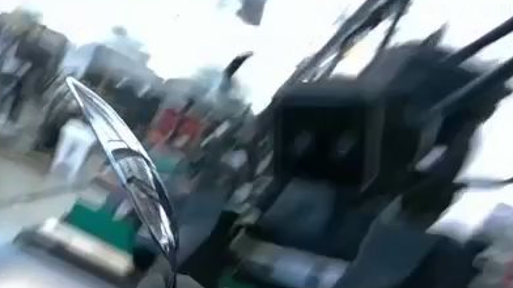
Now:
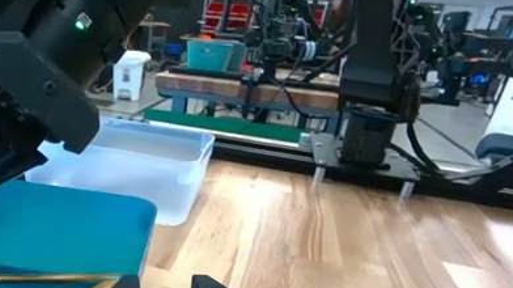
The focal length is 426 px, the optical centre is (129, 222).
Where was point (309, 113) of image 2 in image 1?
hidden
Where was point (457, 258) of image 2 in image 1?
out of view
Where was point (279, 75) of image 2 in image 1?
hidden
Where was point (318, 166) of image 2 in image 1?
out of view
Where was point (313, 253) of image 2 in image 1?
out of view
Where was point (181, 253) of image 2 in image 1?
out of view
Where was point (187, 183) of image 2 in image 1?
out of view
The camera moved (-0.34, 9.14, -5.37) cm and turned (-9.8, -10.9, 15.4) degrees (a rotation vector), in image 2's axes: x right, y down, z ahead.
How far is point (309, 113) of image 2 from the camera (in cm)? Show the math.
In image 1: hidden, so can't triangulate
Depth ≈ 153.0 cm
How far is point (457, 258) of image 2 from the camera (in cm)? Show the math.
In image 1: out of view, so can't triangulate
Depth ≈ 39.2 cm
